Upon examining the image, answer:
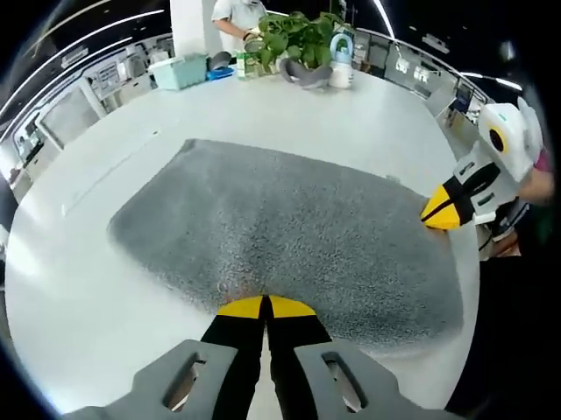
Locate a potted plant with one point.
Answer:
[302, 39]

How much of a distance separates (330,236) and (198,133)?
25.8 cm

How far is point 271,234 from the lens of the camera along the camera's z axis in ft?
0.470

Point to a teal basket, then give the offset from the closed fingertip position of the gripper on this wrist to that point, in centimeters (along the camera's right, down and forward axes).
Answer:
(180, 70), offset (-31.5, -54.3, 31.5)

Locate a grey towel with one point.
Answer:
(289, 236)

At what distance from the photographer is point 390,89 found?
2.315ft

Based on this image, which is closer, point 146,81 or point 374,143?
point 374,143

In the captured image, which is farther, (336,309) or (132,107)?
(132,107)

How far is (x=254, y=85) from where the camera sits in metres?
0.461

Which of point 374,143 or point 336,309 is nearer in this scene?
point 336,309

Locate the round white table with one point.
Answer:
(105, 289)

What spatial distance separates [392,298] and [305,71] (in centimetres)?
61.3

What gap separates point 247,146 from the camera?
0.737 feet

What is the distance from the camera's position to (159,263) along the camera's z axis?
0.427 feet

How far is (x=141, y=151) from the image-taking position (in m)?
0.247

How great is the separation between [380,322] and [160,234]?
19.5 cm

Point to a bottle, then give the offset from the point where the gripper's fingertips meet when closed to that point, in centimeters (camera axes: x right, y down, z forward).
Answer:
[341,61], offset (22.2, -53.0, 28.6)

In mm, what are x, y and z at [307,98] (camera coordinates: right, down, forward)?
(86, -279, 385)

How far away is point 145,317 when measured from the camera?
0.349 feet

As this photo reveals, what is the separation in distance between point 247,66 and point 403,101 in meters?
0.691

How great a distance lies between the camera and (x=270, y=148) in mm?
238

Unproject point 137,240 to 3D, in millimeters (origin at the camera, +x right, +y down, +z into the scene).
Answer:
(-130, 26, 143)
